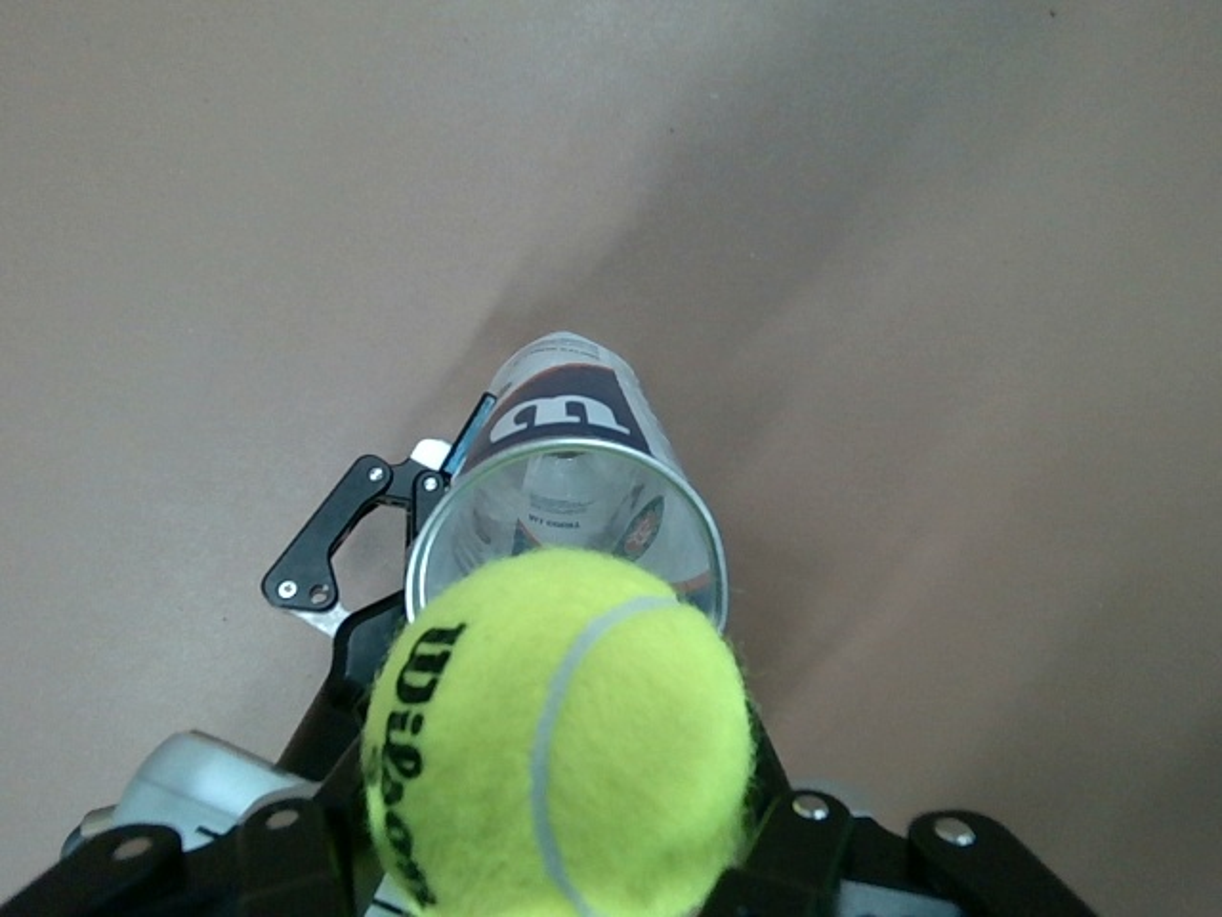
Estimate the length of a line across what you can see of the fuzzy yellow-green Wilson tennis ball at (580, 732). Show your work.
Physical size ~ 6.2 cm
Edge pixels: (365, 732), (749, 732)
Apparent size = 749 - 365 = 384 px
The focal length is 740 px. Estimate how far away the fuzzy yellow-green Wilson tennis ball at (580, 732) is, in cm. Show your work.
Depth = focal length * physical size / apparent size = 740 * 6.2 / 384 = 11.9 cm
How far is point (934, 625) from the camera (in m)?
0.43
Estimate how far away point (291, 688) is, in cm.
40.4
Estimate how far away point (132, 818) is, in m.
0.14
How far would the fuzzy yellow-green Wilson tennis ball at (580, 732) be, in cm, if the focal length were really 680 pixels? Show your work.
Depth = focal length * physical size / apparent size = 680 * 6.2 / 384 = 11.0 cm
